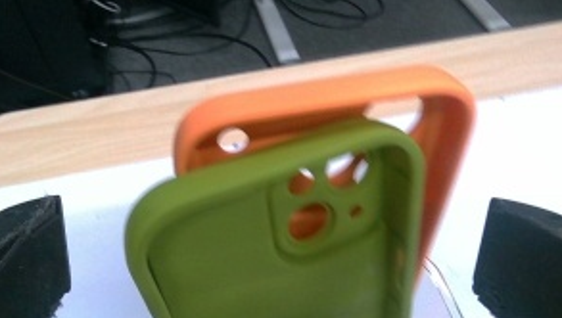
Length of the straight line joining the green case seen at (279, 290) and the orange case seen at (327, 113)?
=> Approx. 5.0 cm
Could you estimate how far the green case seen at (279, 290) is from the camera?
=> Approx. 11.4 cm
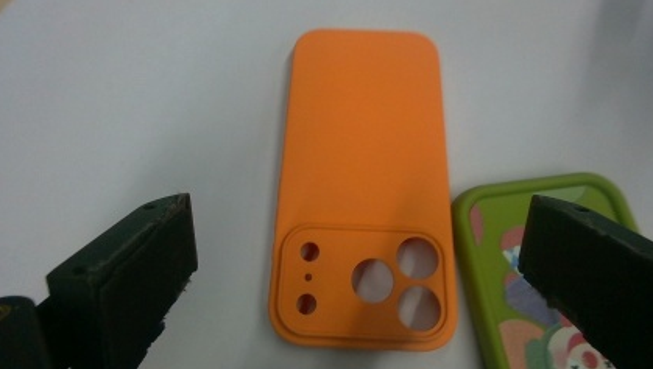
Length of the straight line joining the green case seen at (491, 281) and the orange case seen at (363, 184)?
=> Approx. 6.5 cm
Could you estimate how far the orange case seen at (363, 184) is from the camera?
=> Approx. 14.8 cm
